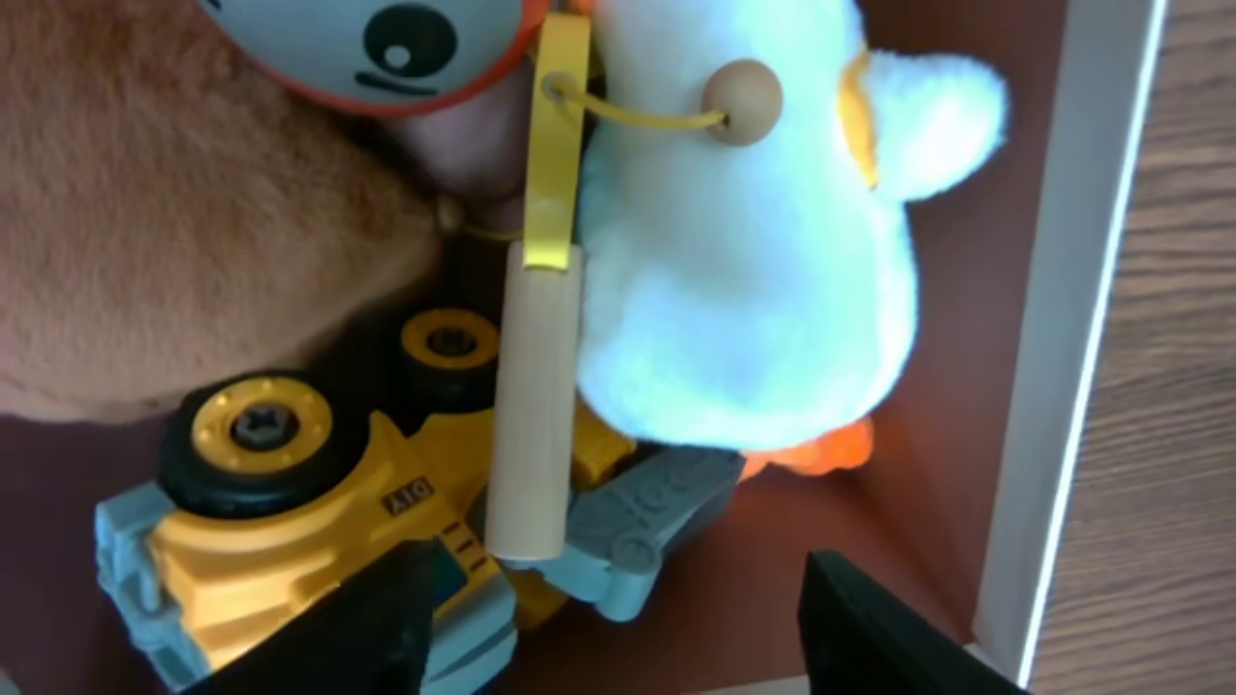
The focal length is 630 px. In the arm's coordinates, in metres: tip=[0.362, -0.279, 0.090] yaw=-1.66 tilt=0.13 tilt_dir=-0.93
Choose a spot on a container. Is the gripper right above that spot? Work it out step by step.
Container: at (1082, 290)
Spot straight below the gripper: (598, 435)
Error right in the picture ≈ 0.070 m
Error up in the picture ≈ 0.040 m
Picture right, in the arm's axes = (cos(yaw), sin(yaw)) = (cos(-1.66), sin(-1.66)) = (-0.089, -0.996)
Picture up, in the arm's axes = (-sin(yaw), cos(yaw)) = (0.996, -0.089)
Move = error right × picture right + error up × picture up = 0.070 × (-0.089, -0.996) + 0.040 × (0.996, -0.089) = (0.034, -0.073) m
Goal = tip + move = (0.362, -0.279) + (0.034, -0.073) = (0.396, -0.352) m
Length of the move = √(0.034² + (-0.073)²) = 0.081 m
Lined up (within 0.02 m)? 0.081 ≥ 0.02, so no
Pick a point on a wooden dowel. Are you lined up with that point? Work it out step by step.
Wooden dowel: at (526, 417)
Spot straight below the gripper: (598, 435)
Error right in the picture ≈ -0.014 m
Error up in the picture ≈ 0.014 m
Picture right, in the arm's axes = (cos(yaw), sin(yaw)) = (cos(-1.66), sin(-1.66)) = (-0.089, -0.996)
Picture up, in the arm's axes = (-sin(yaw), cos(yaw)) = (0.996, -0.089)
Move = error right × picture right + error up × picture up = -0.014 × (-0.089, -0.996) + 0.014 × (0.996, -0.089) = (0.015, 0.013) m
Goal = tip + move = (0.362, -0.279) + (0.015, 0.013) = (0.377, -0.266) m
Length of the move = √(0.015² + 0.013²) = 0.01985 m
Lined up (within 0.02 m)? 0.01985 < 0.02, so yes
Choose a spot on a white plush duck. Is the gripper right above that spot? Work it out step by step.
White plush duck: at (734, 251)
Spot straight below the gripper: (598, 435)
Error right in the picture ≈ 0.021 m
Error up in the picture ≈ 0.043 m
Picture right, in the arm's axes = (cos(yaw), sin(yaw)) = (cos(-1.66), sin(-1.66)) = (-0.089, -0.996)
Picture up, in the arm's axes = (-sin(yaw), cos(yaw)) = (0.996, -0.089)
Move = error right × picture right + error up × picture up = 0.021 × (-0.089, -0.996) + 0.043 × (0.996, -0.089) = (0.041, -0.025) m
Goal = tip + move = (0.362, -0.279) + (0.041, -0.025) = (0.403, -0.304) m
Length of the move = √(0.041² + (-0.025)²) = 0.048 m
Lined up (within 0.02 m)? 0.048 ≥ 0.02, so no
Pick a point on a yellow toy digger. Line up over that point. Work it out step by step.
Yellow toy digger: at (290, 512)
Spot straight below the gripper: (598, 435)
Error right in the picture ≈ -0.054 m
Error up in the picture ≈ 0.001 m
Picture right, in the arm's axes = (cos(yaw), sin(yaw)) = (cos(-1.66), sin(-1.66)) = (-0.089, -0.996)
Picture up, in the arm's axes = (-sin(yaw), cos(yaw)) = (0.996, -0.089)
Move = error right × picture right + error up × picture up = -0.054 × (-0.089, -0.996) + 0.001 × (0.996, -0.089) = (0.006, 0.054) m
Goal = tip + move = (0.362, -0.279) + (0.006, 0.054) = (0.368, -0.225) m
Length of the move = √(0.006² + 0.054²) = 0.054 m
Lined up to begin with (within 0.02 m)? 0.054 ≥ 0.02, so no
